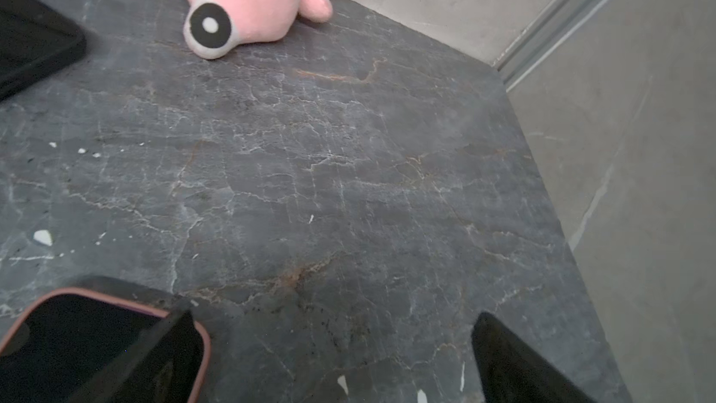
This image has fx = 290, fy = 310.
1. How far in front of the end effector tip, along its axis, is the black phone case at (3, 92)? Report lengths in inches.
3.7 inches.
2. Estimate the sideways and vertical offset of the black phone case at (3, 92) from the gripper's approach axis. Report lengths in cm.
Left 17.6 centimeters, up 4.8 centimeters.
